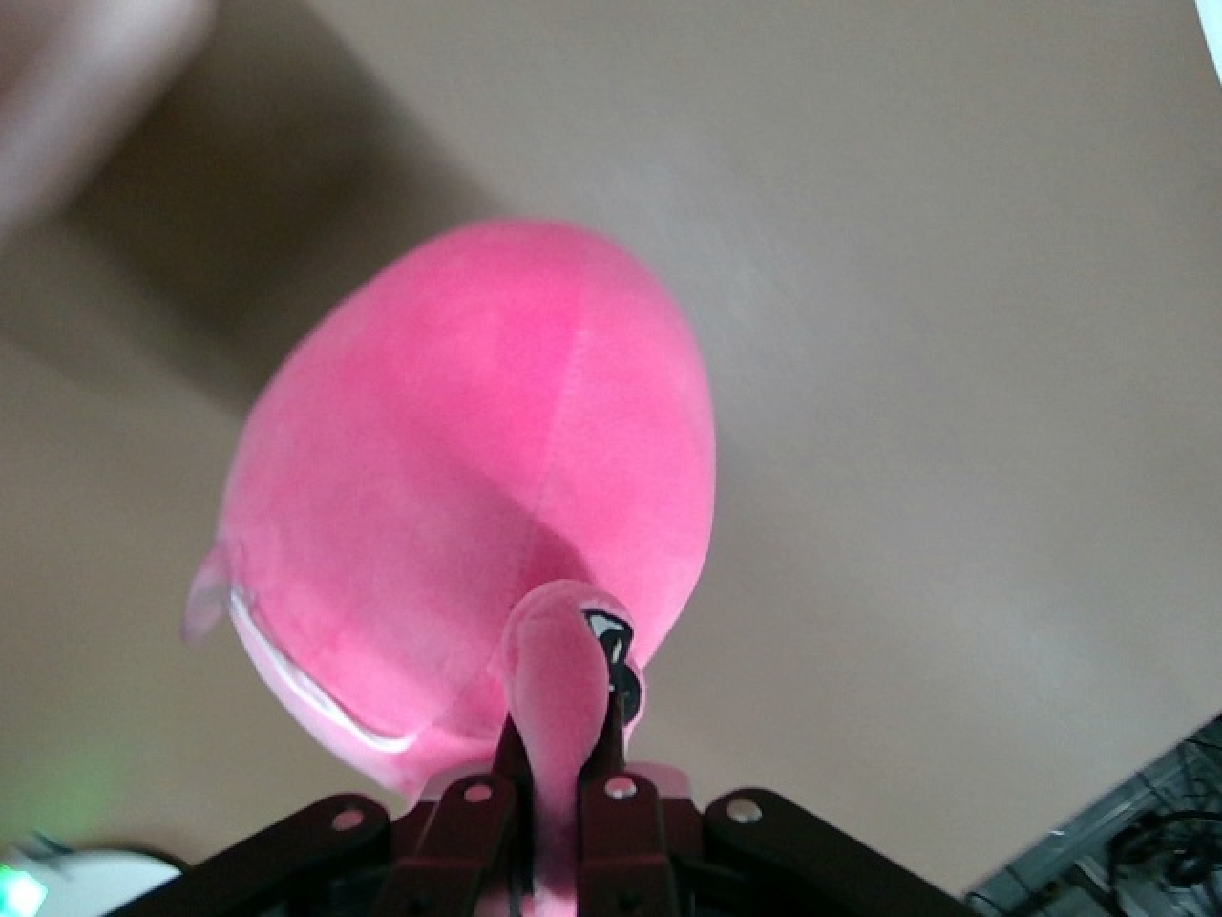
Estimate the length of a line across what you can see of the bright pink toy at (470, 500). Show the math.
Physical size ≈ 15.2 cm
Edge pixels: (361, 770), (582, 229)
Apparent size = √((582 − 361)² + (770 − 229)²) = 584 px
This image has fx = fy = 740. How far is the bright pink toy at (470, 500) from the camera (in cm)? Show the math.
Distance from the camera = focal length × physical size ÷ apparent size = 740 × 15.2 ÷ 584 = 19.3 cm
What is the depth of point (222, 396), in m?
0.453
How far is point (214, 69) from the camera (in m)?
0.383
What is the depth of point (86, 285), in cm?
41.4
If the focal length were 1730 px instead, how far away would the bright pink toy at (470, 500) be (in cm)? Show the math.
Distance from the camera = focal length × physical size ÷ apparent size = 1730 × 15.2 ÷ 584 = 45.0 cm
